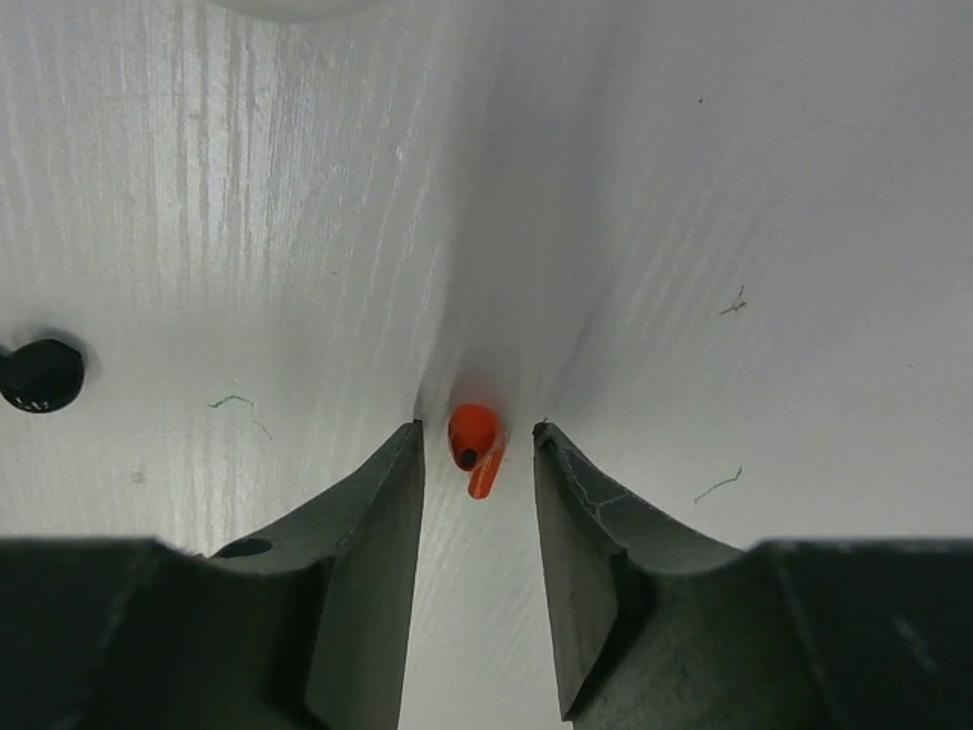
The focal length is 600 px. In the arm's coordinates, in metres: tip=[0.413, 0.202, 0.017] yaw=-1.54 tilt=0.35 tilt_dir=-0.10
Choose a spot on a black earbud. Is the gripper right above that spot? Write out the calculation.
Black earbud: pixel (41, 376)
Going straight down, the gripper lands at: (479, 434)
Gap right in the image ≈ -0.098 m
Gap up in the image ≈ 0.020 m
Image right, in the arm's axes = (cos(yaw), sin(yaw)) = (cos(-1.54), sin(-1.54)) = (0.031, -1.000)
Image up, in the arm's axes = (-sin(yaw), cos(yaw)) = (1.000, 0.031)
Move = gap right × image right + gap up × image up = -0.098 × (0.031, -1.000) + 0.020 × (1.000, 0.031) = (0.017, 0.099) m
Target = tip + move = (0.413, 0.202) + (0.017, 0.099) = (0.430, 0.301) m
Length of the move = √(0.017² + 0.099²) = 0.100 m
Lined up (within 0.02 m)? 0.100 ≥ 0.02, so no
